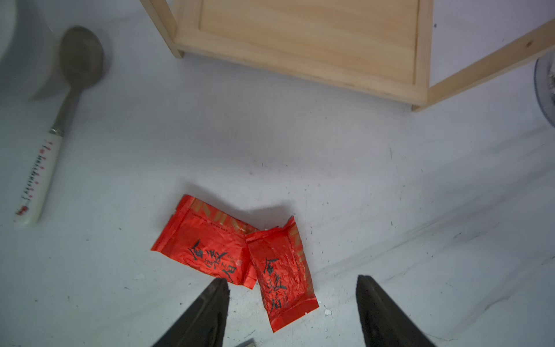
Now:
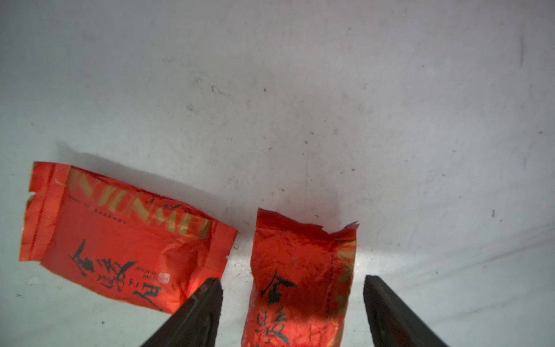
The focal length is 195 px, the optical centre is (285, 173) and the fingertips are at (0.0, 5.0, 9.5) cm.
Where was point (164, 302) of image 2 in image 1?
[234, 277]
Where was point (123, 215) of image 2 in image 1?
[226, 227]
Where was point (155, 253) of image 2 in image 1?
[238, 248]
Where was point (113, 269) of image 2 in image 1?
[214, 256]
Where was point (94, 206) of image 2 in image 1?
[211, 221]
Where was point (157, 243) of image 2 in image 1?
[240, 242]
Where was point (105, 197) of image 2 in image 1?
[218, 217]
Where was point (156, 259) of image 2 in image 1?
[238, 251]
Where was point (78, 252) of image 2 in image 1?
[195, 245]
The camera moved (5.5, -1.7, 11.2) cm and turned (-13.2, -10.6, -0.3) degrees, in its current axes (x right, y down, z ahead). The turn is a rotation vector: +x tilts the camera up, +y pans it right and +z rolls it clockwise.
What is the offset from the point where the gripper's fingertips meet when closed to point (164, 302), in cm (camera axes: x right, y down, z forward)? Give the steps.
In image 1: (234, 277)
Lens distortion: small
With the camera's turn undone = (234, 277) rotated by (13.2, 10.6, 0.3) degrees = (274, 223)
Parallax in x = 274 − 164 = 110 px
Pixels from centre = 274 − 285 = -11 px
Depth = (focal length × move right − pixels from centre × move ahead) ÷ parallax = (195 × 5.5 − (-11) × 11.2) ÷ 110 = (1072.5 − (-123.2)) ÷ 110 = 1195.7 ÷ 110 = 10.9 cm
Right of the camera ≈ -6.9 cm
Down from the camera ≈ 6.8 cm
Offset = (right, down, depth) − fingertips = (-6.9, 6.8, 10.9) − (0.0, 5.0, 9.5) = (-6.9, 1.8, 1.4) cm
Between the fingers? no
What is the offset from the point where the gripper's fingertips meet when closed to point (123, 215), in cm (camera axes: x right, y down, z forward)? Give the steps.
In image 1: (226, 227)
Lens distortion: small
With the camera's turn undone = (226, 227) rotated by (13.2, 10.6, 0.3) degrees = (265, 179)
Parallax in x = 265 − 123 = 142 px
Pixels from centre = 265 − 285 = -20 px
Depth = (focal length × move right − pixels from centre × move ahead) ÷ parallax = (195 × 5.5 − (-20) × 11.2) ÷ 142 = (1072.5 − (-224)) ÷ 142 = 1296.5 ÷ 142 = 9.1 cm
Right of the camera ≈ -7.6 cm
Down from the camera ≈ 1.8 cm
Offset = (right, down, depth) − fingertips = (-7.6, 1.8, 9.1) − (0.0, 5.0, 9.5) = (-7.6, -3.2, -0.4) cm
Between the fingers? no
